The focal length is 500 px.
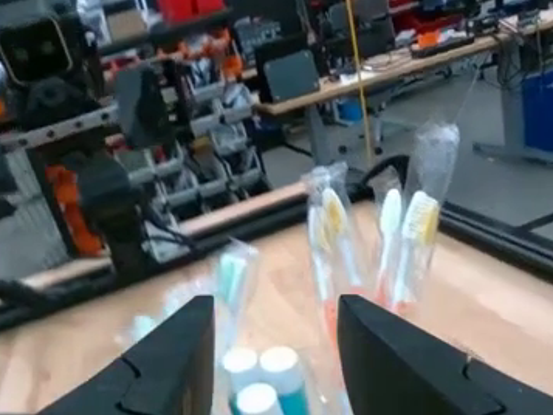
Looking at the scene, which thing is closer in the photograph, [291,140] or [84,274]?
[84,274]

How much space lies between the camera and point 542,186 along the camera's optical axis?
2.70 meters

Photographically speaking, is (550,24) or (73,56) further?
(550,24)

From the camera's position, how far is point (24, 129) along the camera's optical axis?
1.132ft

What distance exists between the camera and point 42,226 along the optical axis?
109.32 inches

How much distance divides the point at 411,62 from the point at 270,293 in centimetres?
222.8

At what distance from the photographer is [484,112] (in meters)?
3.97

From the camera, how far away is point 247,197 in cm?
250.6

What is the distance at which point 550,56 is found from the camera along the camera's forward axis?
3.10m

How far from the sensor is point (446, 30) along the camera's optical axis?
118.35 inches

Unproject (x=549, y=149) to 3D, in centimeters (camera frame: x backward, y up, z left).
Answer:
(-300.9, 32.6, -153.6)

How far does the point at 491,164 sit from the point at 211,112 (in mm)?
1785

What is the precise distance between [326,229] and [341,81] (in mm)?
2242

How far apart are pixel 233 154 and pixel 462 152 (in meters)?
1.73

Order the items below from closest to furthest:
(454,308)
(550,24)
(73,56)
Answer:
1. (73,56)
2. (454,308)
3. (550,24)

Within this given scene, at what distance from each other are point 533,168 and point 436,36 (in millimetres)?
922

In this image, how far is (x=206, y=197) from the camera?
2.44 metres

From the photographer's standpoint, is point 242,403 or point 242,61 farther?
point 242,61

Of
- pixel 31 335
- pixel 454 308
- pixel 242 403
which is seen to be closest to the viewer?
pixel 242 403

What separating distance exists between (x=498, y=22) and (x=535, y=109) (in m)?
0.54

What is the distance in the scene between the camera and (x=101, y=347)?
54.8cm

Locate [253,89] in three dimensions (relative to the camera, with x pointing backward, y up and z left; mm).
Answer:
(-2514, 585, 122)

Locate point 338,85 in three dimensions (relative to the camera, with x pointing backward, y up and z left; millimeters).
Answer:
(-2402, 565, -281)
